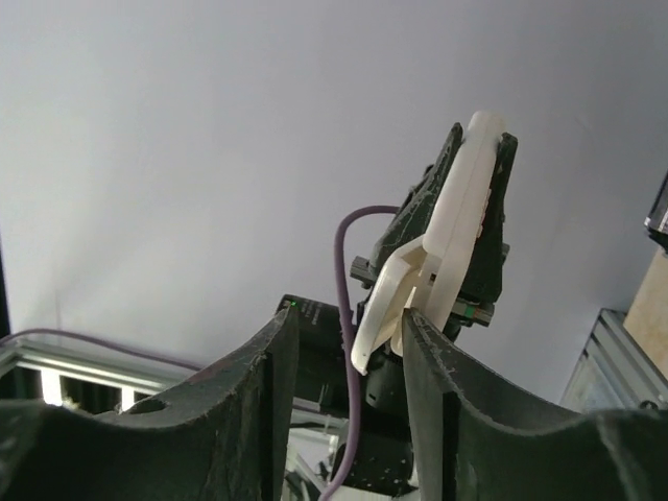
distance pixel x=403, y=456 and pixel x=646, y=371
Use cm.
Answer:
~36.2 cm
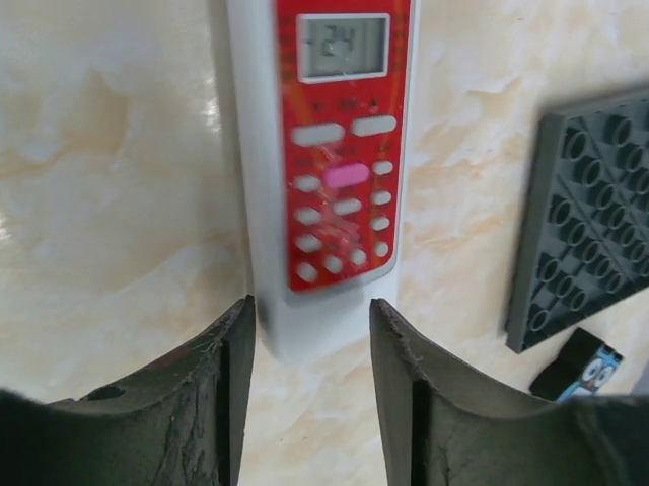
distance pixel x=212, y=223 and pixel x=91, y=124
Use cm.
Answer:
~4.4 cm
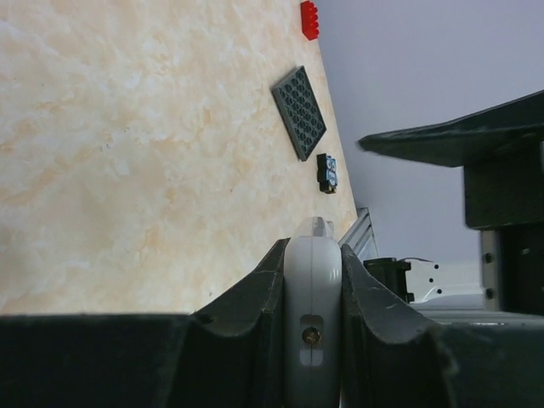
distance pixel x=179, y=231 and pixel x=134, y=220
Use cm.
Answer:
~5.2 cm
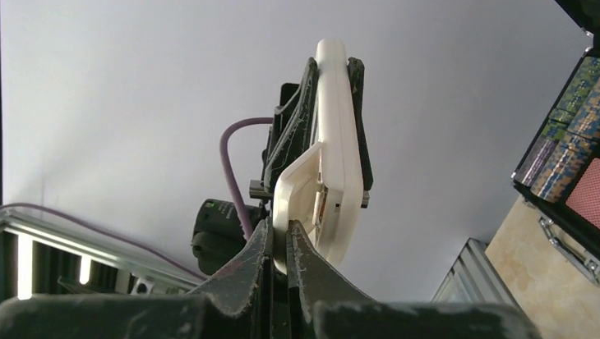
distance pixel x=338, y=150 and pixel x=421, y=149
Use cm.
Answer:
~51.1 cm
